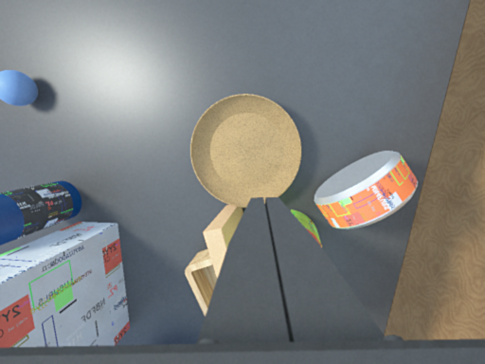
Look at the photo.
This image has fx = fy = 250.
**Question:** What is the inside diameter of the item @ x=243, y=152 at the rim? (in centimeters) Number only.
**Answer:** 12.0

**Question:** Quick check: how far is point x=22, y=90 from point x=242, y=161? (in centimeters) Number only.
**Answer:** 27.4

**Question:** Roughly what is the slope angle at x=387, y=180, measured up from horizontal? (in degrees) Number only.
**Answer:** 22

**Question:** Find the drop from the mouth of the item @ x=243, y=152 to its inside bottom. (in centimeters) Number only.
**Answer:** 1.8

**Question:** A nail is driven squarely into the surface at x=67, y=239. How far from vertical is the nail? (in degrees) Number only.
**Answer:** 90

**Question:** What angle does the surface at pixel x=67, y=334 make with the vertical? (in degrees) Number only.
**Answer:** 0

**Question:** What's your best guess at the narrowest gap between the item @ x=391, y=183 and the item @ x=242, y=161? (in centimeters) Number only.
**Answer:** 2.6

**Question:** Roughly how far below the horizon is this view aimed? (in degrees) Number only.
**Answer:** 76

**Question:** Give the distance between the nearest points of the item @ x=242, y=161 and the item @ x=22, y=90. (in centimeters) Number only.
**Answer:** 21.1

